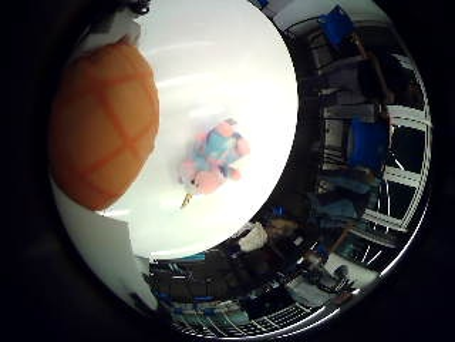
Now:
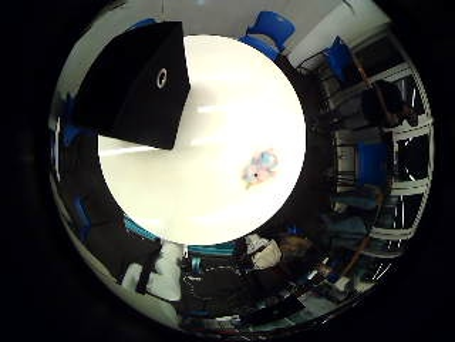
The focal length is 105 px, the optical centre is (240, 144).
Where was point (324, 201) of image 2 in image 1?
[310, 178]
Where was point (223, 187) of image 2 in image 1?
[154, 196]
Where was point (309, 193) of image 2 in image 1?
[295, 168]
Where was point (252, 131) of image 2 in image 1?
[193, 89]
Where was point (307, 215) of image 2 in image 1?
[293, 192]
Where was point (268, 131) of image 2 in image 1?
[227, 88]
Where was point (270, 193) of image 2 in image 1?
[238, 197]
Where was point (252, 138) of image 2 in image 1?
[193, 103]
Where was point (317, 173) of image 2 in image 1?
[304, 147]
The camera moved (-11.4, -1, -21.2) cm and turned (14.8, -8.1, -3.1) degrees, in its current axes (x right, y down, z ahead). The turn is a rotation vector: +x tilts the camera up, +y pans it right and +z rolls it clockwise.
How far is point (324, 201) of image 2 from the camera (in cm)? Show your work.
In image 1: (310, 178)
Lens distortion: too large to triangulate
Depth ≈ 147.1 cm
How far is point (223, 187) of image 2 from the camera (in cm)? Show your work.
In image 1: (154, 196)
Lens distortion: too large to triangulate
Depth ≈ 38.2 cm
